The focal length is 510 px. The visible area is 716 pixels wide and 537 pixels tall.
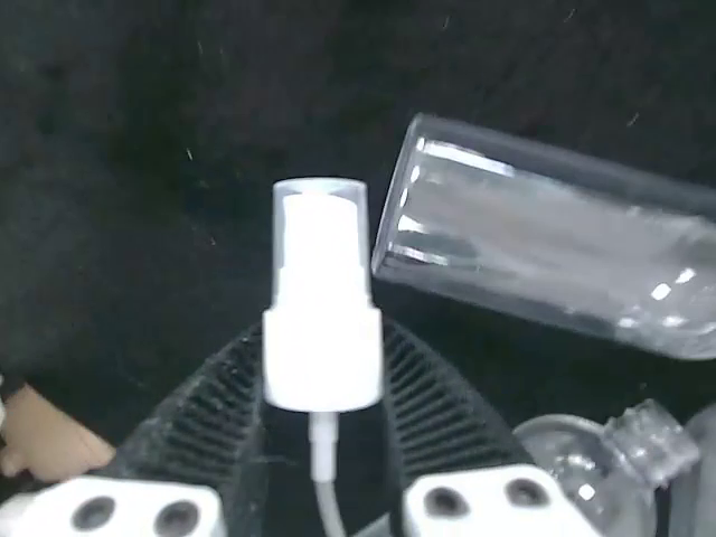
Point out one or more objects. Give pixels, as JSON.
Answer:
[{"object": "clear bottle", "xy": [547, 258]}]

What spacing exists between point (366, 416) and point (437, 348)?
3.1cm

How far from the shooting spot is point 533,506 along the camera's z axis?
0.252 feet

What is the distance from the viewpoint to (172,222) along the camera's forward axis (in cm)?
15.6

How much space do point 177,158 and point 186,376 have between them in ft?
0.223

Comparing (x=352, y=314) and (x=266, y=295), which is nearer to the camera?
(x=352, y=314)

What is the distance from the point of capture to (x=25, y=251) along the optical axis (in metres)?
0.161

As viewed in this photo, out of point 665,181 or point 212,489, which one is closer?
point 212,489

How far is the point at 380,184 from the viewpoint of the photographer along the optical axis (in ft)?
0.493

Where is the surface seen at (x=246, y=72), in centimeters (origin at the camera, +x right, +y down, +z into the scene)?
(-3.1, -5.6, 15.0)

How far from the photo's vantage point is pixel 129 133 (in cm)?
15.4

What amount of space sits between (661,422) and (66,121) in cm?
19.6

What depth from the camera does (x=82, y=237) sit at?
0.521 ft

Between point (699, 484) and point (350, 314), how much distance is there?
0.361 ft

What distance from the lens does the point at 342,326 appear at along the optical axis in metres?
0.107

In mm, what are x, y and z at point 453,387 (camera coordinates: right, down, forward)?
(21, 25, 104)

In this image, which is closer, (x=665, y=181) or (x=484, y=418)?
(x=484, y=418)

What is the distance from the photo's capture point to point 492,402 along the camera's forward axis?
0.512 ft
